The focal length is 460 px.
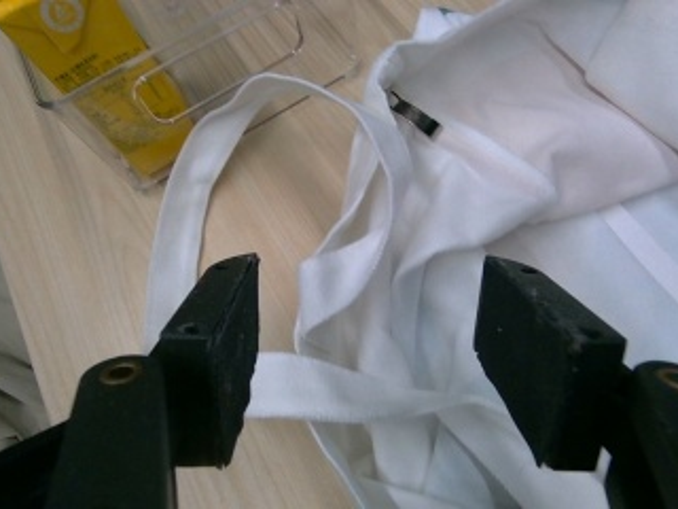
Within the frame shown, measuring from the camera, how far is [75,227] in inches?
10.05

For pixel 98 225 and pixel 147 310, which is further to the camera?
pixel 98 225

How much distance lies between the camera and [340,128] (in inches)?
10.12

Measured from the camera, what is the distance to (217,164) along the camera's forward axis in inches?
9.55

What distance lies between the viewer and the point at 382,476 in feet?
0.562

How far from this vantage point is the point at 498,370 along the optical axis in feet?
0.302

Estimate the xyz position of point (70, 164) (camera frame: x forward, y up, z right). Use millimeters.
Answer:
(273, 55, -163)

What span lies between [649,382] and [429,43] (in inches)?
6.32

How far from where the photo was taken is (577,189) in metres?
0.207

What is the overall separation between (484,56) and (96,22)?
0.175m

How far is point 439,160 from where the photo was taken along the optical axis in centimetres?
22.2

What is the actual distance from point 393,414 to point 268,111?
0.187 meters

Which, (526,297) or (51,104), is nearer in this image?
(526,297)

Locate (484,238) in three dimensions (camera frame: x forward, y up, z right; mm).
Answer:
(190, 6, 59)

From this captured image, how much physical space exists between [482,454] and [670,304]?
0.362 ft

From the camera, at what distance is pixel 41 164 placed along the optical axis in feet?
0.906

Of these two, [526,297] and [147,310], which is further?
[147,310]
